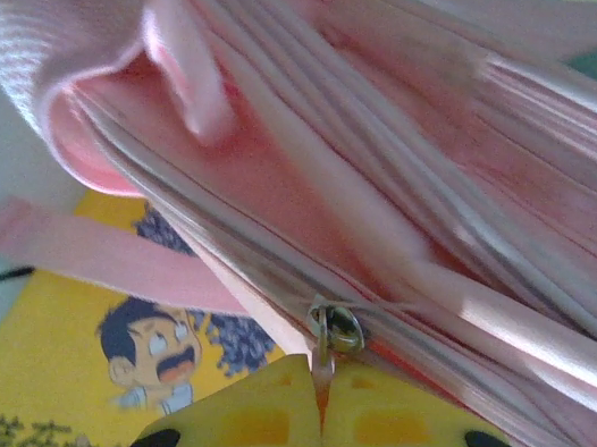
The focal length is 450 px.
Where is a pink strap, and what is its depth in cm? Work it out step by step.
Pixel: (78, 247)
Endpoints: (105, 286), (122, 231)
Span in pixels = sqrt((122 - 105)^2 + (286 - 231)^2) = 58 px
Actual span: about 2.6 cm
Distance = focal length * actual span / span in pixels = 450 * 2.6 / 58 = 20.2 cm
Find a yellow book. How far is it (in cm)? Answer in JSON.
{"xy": [86, 363], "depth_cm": 18.0}
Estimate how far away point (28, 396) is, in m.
0.167
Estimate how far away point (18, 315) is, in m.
0.174
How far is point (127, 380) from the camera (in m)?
0.185
